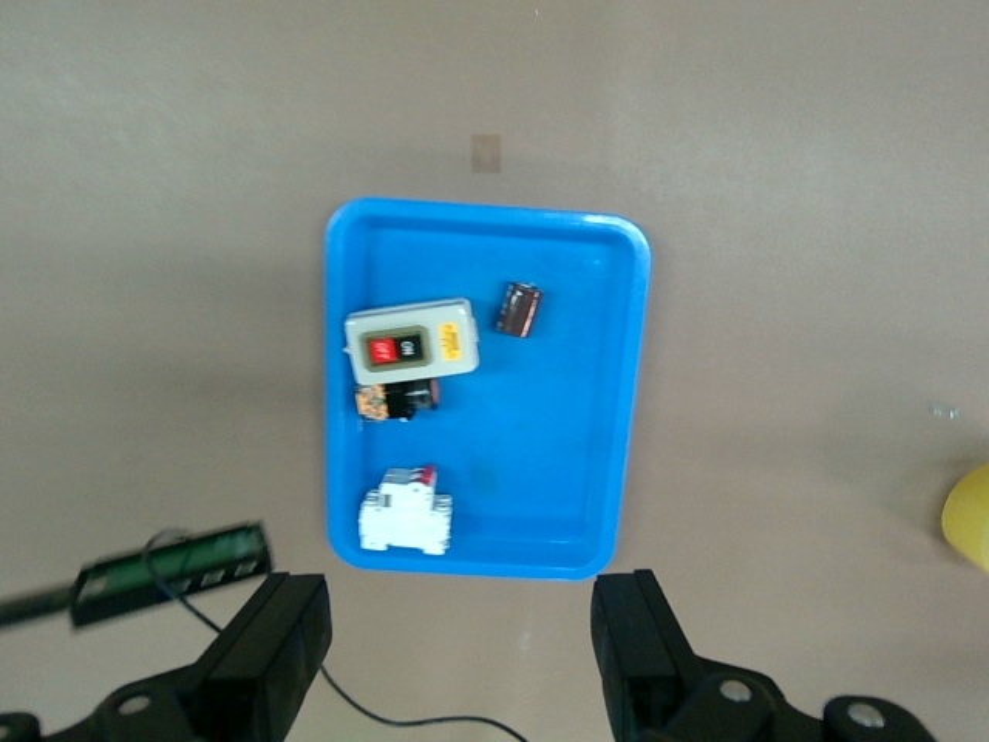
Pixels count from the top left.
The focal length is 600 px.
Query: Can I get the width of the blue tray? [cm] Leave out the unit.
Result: 26.3
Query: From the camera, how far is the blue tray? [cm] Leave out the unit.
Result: 55.6
